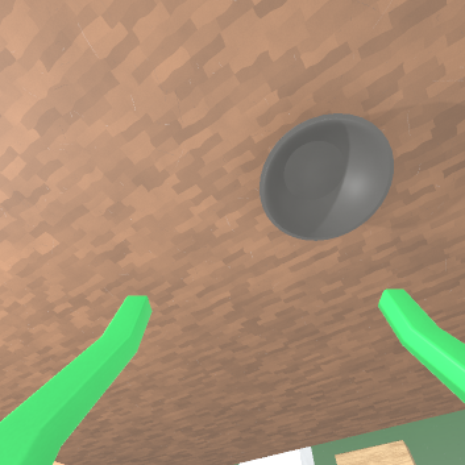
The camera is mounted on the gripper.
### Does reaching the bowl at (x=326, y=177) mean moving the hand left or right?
right

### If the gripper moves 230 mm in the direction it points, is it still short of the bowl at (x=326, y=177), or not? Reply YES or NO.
NO

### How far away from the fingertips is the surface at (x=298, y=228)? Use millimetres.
approximately 123 mm

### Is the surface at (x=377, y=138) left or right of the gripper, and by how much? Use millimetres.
88 mm to the right

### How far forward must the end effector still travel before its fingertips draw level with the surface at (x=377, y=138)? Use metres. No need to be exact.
approximately 0.11 m

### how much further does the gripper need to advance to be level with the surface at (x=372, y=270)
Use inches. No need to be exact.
approximately 5 in

